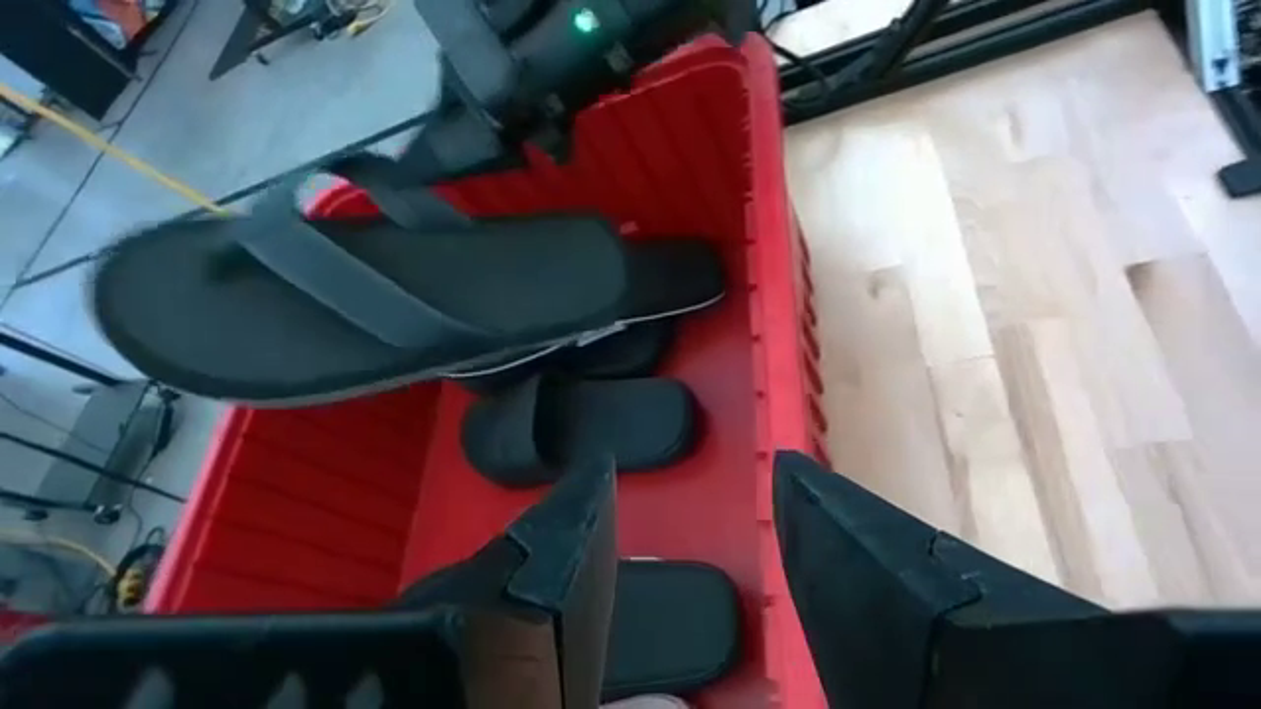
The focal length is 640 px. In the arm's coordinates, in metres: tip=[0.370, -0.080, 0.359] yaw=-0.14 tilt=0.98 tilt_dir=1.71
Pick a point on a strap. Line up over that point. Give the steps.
Strap: pixel (408, 201)
Where the gripper would land: (875, 686)
Error right in the image ≈ -0.183 m
Error up in the image ≈ 0.224 m
Image right, in the arm's axes = (cos(yaw), sin(yaw)) = (cos(-0.14), sin(-0.14)) = (0.990, -0.140)
Image up, in the arm's axes = (-sin(yaw), cos(yaw)) = (0.140, 0.990)
Move = error right · image right + error up · image up = -0.183 · (0.990, -0.140) + 0.224 · (0.140, 0.990) = (-0.150, 0.247) m
Goal = tip + move = (0.370, -0.080) + (-0.150, 0.247) = (0.220, 0.167) m
Length of the move = √((-0.150)² + 0.247²) = 0.289 m
Lined up before moving (within 0.02 m)? 0.289 ≥ 0.02, so no
